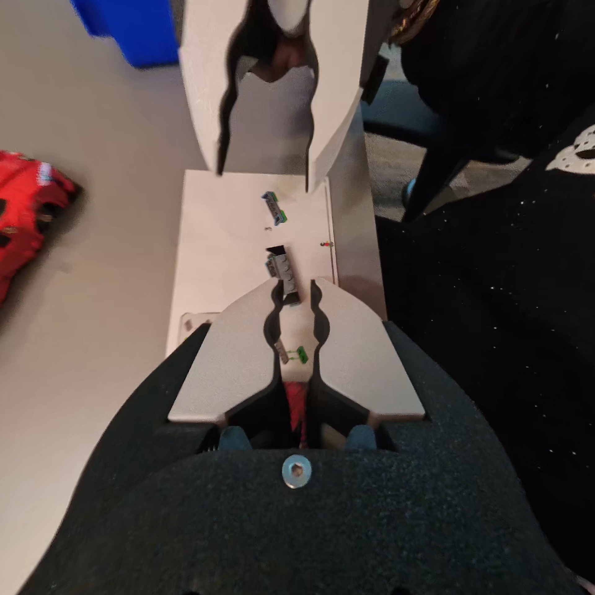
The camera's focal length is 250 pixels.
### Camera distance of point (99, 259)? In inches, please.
7.5 inches

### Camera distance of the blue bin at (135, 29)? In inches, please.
8.6 inches

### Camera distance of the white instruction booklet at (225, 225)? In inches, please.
8.2 inches

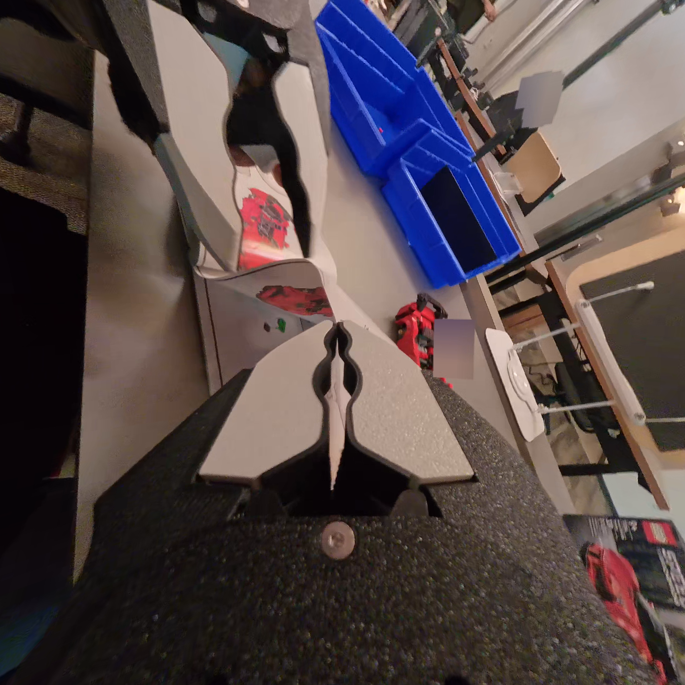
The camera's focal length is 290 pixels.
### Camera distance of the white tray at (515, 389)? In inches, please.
22.7 inches

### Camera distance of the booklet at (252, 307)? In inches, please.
8.9 inches

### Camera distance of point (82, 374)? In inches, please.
5.7 inches

